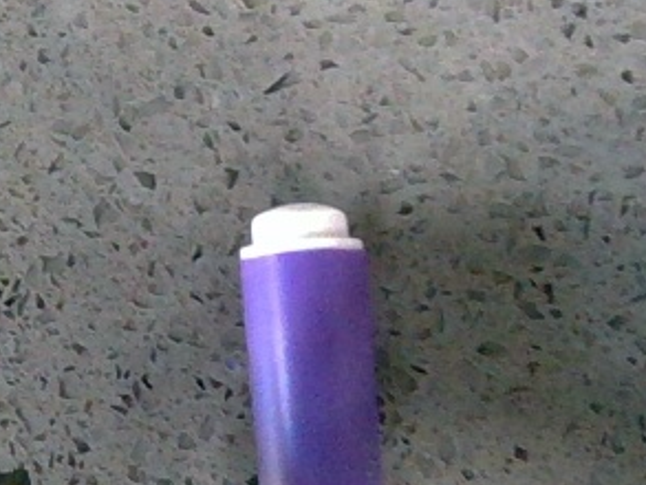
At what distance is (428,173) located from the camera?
0.384ft

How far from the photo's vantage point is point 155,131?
119mm

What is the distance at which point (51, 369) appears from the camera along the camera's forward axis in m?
0.116

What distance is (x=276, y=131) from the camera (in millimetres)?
118

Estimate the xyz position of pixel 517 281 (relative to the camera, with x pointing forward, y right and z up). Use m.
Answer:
(0.115, 0.025, -0.005)

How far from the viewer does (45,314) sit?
4.61 inches

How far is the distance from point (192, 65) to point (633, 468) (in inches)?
3.09

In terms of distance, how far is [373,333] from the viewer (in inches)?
4.31

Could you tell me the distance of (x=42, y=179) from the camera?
4.67 inches

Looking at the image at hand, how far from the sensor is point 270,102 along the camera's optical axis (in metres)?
0.119

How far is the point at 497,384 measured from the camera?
4.49 inches

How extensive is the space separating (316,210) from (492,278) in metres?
0.025

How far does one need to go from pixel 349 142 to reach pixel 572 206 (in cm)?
3.0

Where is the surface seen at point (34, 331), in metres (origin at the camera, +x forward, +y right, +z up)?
(0.117, -0.039, -0.012)

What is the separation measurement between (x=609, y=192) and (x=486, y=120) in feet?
0.061

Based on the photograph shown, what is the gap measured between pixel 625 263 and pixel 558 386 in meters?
0.018

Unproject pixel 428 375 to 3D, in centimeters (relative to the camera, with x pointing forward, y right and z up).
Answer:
(11.4, 1.4, -1.7)

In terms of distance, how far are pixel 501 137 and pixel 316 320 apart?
0.036 metres
